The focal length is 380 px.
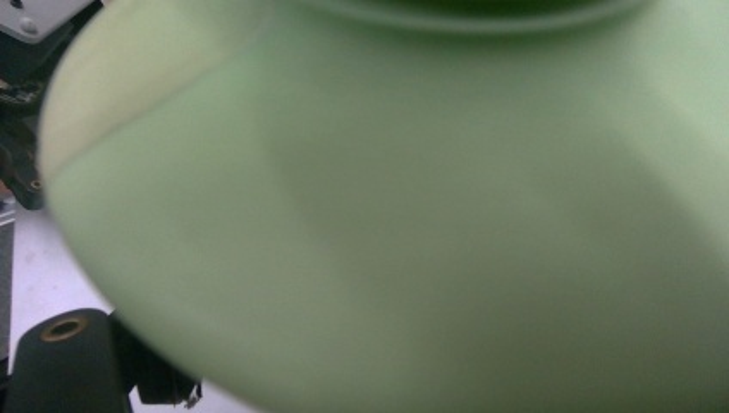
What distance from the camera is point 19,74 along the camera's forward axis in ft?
0.673
